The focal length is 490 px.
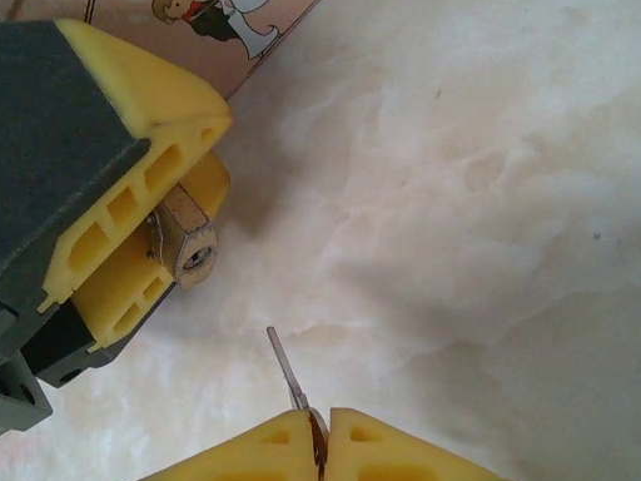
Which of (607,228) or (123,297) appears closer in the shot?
(607,228)

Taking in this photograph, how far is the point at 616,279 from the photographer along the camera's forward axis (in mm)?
87

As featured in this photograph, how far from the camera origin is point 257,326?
0.494 feet

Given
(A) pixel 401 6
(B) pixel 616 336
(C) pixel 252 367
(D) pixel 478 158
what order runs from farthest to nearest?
(C) pixel 252 367 → (A) pixel 401 6 → (D) pixel 478 158 → (B) pixel 616 336

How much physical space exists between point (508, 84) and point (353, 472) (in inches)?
3.30

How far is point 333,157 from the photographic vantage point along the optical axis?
139mm

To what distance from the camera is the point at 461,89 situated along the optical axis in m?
0.11

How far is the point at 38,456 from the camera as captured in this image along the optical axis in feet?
0.85

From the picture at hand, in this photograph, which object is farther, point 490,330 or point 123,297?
point 123,297

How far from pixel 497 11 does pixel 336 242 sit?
6.6cm

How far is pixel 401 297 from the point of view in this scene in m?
0.12

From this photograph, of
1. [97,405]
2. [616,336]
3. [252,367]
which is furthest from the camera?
[97,405]

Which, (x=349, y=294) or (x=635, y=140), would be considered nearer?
(x=635, y=140)

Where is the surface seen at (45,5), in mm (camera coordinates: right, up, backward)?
(-67, 57, -118)

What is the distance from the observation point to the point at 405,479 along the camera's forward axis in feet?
0.23

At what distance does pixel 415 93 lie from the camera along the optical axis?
0.402 feet

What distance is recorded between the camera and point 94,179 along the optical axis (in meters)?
0.09

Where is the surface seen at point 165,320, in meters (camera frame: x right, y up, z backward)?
(-0.059, -0.031, -0.188)

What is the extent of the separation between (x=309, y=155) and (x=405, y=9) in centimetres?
4.6

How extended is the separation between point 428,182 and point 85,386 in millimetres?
195

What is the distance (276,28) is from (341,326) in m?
0.10

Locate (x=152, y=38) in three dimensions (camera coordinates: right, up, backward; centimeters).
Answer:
(-4.8, 5.8, -14.0)

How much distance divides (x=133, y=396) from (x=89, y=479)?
0.05 metres
